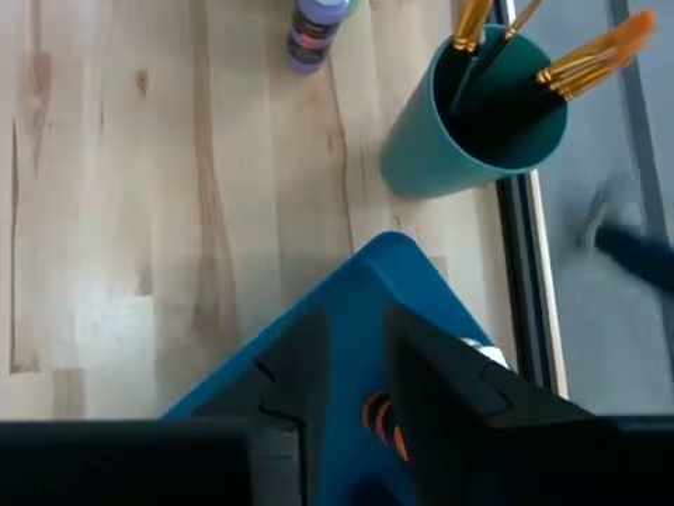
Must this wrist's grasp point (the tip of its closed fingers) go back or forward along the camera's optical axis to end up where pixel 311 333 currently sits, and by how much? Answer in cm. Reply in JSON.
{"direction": "back", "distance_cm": 2.1}

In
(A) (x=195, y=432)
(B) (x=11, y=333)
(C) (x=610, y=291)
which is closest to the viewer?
(A) (x=195, y=432)

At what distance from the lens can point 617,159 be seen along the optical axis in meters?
1.48

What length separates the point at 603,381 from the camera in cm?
136.3

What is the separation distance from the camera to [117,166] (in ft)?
1.03

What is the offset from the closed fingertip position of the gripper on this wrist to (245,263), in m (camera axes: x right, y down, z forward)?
(-0.073, -0.011, 0.217)

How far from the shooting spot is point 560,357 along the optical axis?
36.4cm

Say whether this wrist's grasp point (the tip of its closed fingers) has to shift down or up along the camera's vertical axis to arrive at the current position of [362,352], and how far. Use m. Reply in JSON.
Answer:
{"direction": "down", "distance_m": 0.054}

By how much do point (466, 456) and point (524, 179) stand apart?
34.7 cm

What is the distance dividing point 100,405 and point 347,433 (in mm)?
168

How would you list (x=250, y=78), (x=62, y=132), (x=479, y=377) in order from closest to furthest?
(x=479, y=377) → (x=62, y=132) → (x=250, y=78)

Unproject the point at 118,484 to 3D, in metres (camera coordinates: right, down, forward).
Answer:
(-0.017, 0.018, 0.034)

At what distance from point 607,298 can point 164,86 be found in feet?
4.78

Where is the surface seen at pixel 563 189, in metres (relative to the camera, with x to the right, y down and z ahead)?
(0.694, -0.196, 1.421)

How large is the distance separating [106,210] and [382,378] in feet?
0.75

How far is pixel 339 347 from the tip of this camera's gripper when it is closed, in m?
0.23

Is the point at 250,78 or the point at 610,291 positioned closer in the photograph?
the point at 250,78

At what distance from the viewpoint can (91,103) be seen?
31.6cm

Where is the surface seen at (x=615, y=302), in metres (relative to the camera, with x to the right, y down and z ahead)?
(0.848, 0.152, 1.413)

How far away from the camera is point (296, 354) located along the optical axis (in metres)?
0.08

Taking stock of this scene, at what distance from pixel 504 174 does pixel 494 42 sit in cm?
7.9

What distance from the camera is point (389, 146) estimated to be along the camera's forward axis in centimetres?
32.8

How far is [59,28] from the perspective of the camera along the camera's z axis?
317 mm

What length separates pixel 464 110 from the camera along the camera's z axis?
298mm

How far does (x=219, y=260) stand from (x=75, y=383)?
121 mm

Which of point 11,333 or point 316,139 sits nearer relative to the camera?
point 11,333

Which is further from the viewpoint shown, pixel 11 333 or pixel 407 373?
pixel 11 333
